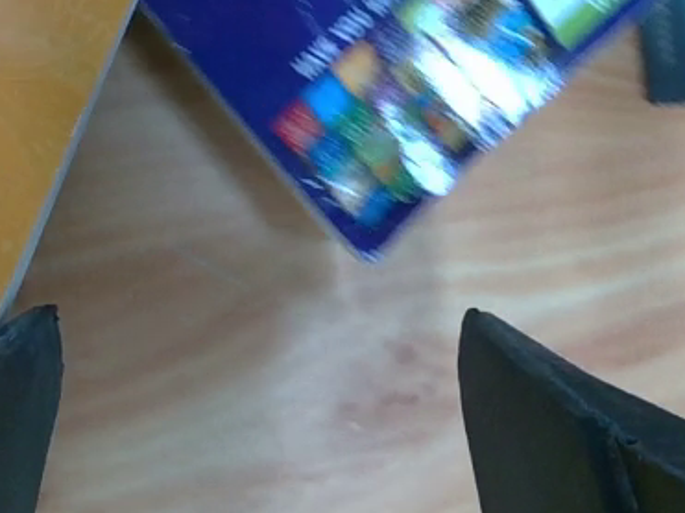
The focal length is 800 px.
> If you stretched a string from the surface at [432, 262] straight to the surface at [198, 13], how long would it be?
Approximately 8.4 centimetres
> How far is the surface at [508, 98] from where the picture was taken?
Approximately 15.9 centimetres
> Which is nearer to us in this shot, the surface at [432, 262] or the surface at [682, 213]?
The surface at [432, 262]
